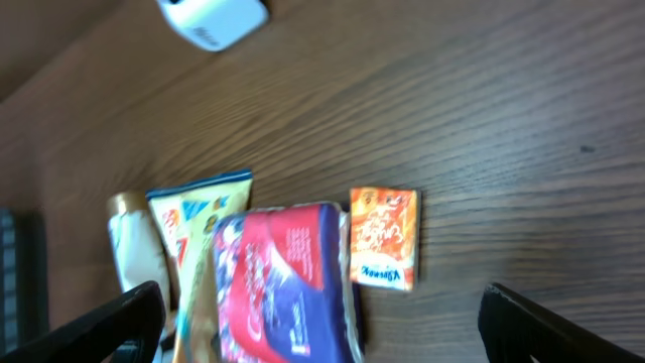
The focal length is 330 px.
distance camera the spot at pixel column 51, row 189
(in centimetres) Around 56.8cm
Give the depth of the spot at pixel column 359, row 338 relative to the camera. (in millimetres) Around 262mm
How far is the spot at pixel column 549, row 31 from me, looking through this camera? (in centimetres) Around 22.3cm
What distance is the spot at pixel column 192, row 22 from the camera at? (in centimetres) Around 32.3cm
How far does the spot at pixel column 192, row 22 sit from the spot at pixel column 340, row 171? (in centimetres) Around 20.9cm
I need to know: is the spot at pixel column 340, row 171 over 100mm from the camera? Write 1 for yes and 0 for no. 1
